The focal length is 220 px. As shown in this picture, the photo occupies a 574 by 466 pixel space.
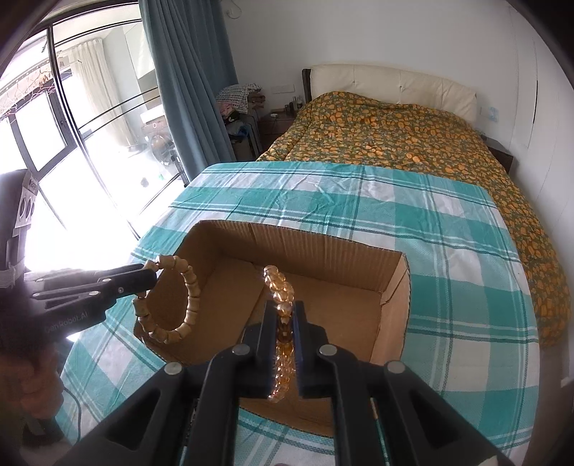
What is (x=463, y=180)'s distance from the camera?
2.892ft

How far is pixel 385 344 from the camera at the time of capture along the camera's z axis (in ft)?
0.671

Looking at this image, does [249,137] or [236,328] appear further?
[249,137]

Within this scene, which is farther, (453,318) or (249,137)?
(249,137)

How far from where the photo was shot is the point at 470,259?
286 millimetres

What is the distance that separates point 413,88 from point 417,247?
76.65 inches

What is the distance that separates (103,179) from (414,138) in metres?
2.252

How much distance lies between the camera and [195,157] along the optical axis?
1.578 m

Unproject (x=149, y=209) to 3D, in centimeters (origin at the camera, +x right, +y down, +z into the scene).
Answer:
(-117.1, -33.9, 165.7)

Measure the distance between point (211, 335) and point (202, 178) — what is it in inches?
19.90

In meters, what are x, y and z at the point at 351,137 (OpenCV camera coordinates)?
(0.483, -0.779, 1.354)

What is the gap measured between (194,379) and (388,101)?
2.170 m

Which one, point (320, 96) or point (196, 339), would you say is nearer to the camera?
point (196, 339)

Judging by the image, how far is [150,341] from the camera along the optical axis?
0.222 metres

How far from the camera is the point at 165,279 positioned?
275 millimetres

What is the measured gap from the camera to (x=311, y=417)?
0.195 m

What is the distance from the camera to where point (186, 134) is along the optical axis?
1432 mm
